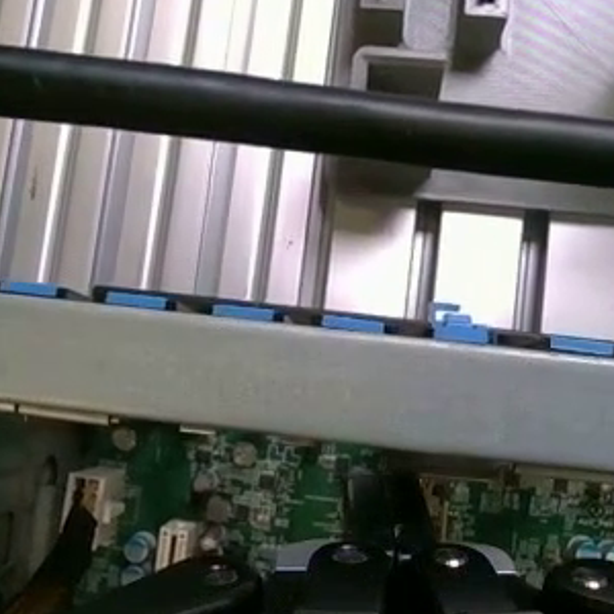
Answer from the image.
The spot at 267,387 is 17.5 cm above the work surface.
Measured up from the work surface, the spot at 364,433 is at 17.5 cm.
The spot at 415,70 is 3.7 cm above the work surface.
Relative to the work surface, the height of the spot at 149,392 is 17.6 cm.
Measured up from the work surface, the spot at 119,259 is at 0.0 cm.
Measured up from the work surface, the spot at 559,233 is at 0.0 cm.
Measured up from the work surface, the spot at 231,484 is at 2.3 cm.
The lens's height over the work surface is 29.7 cm.
